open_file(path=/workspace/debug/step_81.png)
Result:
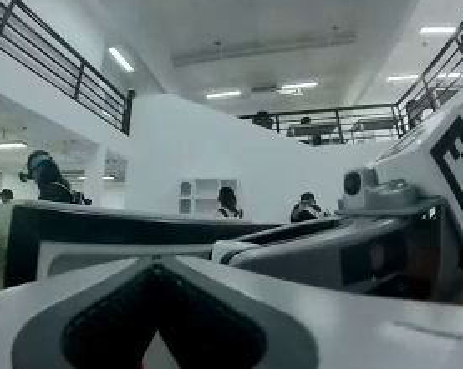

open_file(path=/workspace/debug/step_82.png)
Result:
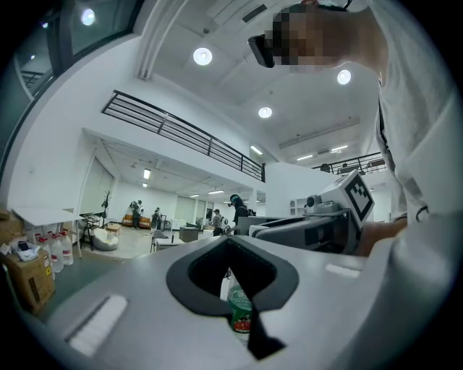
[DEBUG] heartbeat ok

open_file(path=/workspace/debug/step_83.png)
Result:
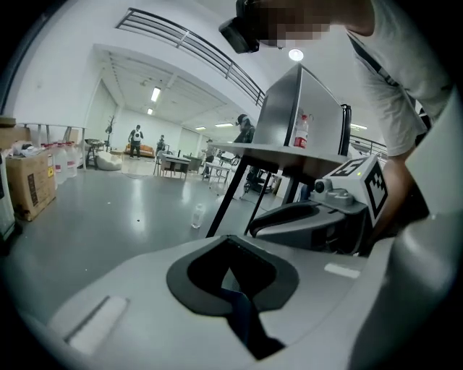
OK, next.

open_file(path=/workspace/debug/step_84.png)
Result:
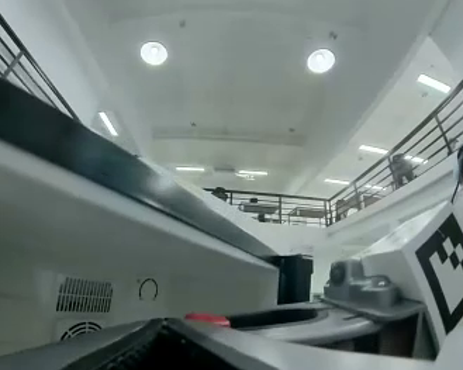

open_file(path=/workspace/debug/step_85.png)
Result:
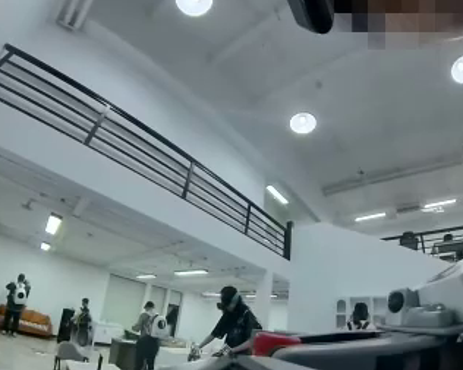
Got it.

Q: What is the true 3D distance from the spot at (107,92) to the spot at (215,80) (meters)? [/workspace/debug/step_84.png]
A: 2.76
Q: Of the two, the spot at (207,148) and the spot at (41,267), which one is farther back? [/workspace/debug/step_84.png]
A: spot at (207,148)
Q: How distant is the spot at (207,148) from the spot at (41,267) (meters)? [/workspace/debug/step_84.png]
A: 7.68
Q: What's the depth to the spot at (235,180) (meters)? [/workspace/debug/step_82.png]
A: 3.76
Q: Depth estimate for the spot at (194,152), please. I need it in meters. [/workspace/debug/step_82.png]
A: 2.85
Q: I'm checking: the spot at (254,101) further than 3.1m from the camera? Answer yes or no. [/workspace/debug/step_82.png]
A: Yes.
